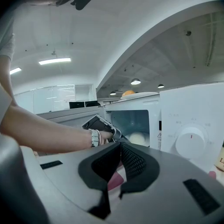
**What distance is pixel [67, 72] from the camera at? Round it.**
around 280cm

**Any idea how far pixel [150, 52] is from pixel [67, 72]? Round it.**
around 399cm

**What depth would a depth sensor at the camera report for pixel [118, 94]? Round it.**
around 585cm

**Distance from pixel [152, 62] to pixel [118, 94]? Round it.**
around 377cm

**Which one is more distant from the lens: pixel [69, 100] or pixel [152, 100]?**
pixel [69, 100]

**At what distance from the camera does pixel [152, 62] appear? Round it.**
around 251cm

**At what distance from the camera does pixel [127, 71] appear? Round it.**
around 350cm

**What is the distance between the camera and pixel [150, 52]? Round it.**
around 191cm

